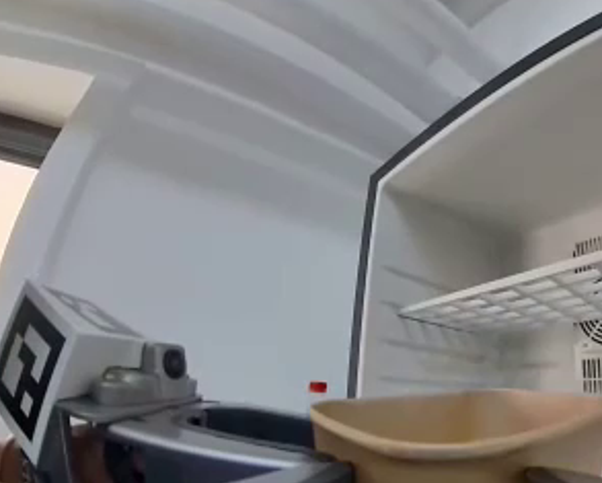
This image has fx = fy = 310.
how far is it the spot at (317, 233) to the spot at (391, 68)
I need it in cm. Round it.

The Euclidean distance from the spot at (317, 233) to the spot at (391, 68) measures 54 cm.

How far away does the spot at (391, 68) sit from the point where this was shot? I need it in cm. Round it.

In camera coordinates, the spot at (391, 68) has a depth of 91 cm.

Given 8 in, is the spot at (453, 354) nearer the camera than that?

no

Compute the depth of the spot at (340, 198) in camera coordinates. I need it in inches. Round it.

From the viewpoint of this photo, the spot at (340, 198) is 42 in away.

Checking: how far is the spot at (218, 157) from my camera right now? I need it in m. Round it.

From where the picture was taken, the spot at (218, 157) is about 0.97 m away.

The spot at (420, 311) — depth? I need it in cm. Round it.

The camera is separated from the spot at (420, 311) by 30 cm.

